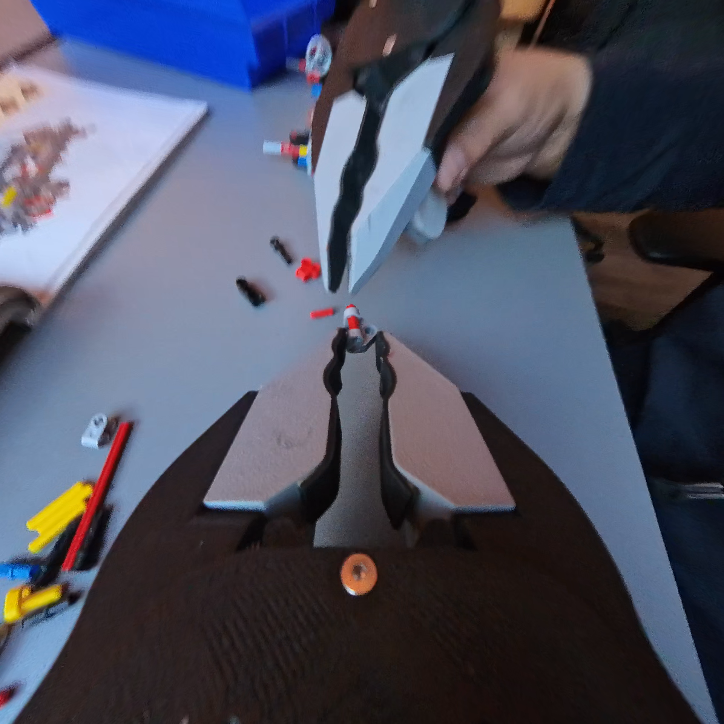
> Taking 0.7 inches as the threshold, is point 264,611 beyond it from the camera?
yep
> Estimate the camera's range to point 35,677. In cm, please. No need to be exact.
12 centimetres.
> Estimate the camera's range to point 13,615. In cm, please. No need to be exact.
It's roughly 12 centimetres from the lens.
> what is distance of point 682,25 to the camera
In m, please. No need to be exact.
Close to 0.71 metres.
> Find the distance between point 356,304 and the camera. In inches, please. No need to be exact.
Looks like 8 inches.
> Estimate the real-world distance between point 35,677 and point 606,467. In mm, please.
approx 276 millimetres
